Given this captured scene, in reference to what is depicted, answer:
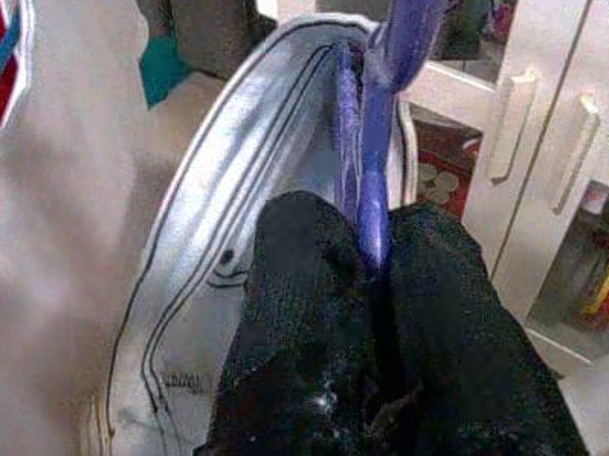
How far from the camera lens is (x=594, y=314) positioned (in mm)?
886

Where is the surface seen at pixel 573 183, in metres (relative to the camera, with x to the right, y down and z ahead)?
(0.294, -0.049, 0.674)

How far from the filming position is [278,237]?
7.9cm

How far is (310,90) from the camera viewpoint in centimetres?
17.2

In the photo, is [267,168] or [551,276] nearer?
[267,168]

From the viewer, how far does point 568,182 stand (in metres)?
0.666

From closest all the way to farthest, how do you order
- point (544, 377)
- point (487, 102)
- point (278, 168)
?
point (544, 377) < point (278, 168) < point (487, 102)

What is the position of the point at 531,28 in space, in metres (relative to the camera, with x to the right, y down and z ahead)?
(0.219, -0.192, 0.581)

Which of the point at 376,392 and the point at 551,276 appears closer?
the point at 376,392

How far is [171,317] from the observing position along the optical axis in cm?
23.3

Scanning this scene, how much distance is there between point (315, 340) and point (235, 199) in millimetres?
142

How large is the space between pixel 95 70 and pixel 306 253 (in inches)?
10.22

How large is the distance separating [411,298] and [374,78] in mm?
26

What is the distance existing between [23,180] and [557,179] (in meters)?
0.583

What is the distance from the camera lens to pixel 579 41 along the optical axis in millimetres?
563

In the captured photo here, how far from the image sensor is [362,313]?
7.1cm

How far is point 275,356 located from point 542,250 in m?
0.772

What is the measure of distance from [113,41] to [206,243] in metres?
0.162

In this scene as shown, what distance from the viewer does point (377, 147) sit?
0.078m

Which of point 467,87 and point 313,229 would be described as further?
point 467,87

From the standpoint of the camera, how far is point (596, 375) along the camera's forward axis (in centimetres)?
33.1

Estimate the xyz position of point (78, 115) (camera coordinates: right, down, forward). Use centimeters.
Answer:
(-10.2, -5.1, 28.2)

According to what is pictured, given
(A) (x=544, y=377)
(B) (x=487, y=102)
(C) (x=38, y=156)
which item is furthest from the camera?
(B) (x=487, y=102)
